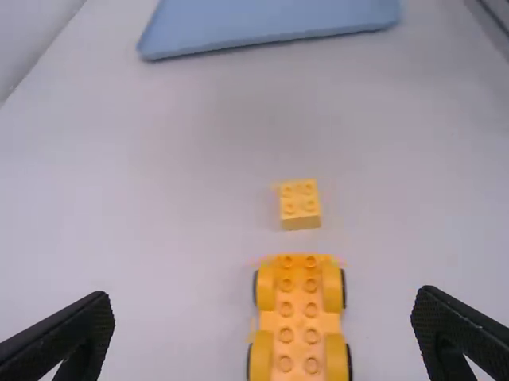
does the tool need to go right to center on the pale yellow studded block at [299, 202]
yes
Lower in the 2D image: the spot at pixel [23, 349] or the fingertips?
the spot at pixel [23, 349]
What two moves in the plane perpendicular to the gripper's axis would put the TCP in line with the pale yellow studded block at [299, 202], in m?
right 0.030 m and down 0.045 m
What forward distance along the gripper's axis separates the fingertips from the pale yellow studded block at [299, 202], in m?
0.155 m
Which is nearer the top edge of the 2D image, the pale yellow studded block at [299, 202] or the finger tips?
the pale yellow studded block at [299, 202]
